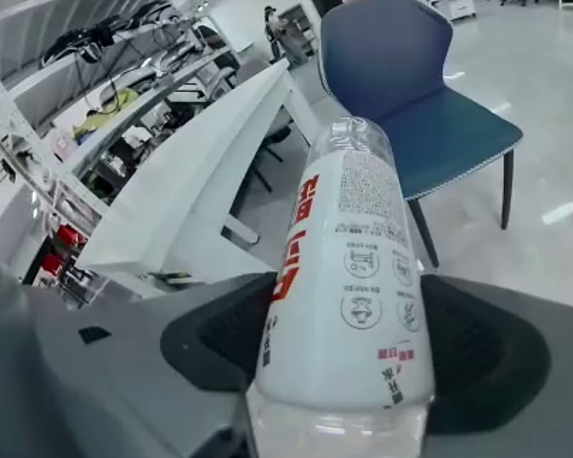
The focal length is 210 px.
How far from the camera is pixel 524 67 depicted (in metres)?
0.579

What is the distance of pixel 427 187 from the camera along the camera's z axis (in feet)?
1.308

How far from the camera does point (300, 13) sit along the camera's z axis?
336.6 cm

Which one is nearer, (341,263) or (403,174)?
(341,263)

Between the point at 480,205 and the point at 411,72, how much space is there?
0.587 metres

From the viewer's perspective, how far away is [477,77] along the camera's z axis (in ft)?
2.752

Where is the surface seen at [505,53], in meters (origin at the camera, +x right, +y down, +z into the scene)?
(1.727, -1.358, 0.715)

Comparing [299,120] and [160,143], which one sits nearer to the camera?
[299,120]

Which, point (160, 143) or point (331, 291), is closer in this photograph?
point (331, 291)

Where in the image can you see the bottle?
(341,286)

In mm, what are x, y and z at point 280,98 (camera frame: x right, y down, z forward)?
(-28, -307, 455)

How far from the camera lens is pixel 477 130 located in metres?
0.352

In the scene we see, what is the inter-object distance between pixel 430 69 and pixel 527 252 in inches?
28.51

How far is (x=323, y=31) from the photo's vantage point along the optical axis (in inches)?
17.67

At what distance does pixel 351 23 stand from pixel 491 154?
0.551 meters

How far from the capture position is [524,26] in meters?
0.600

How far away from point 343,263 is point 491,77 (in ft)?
5.980

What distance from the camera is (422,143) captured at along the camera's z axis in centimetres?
45.0
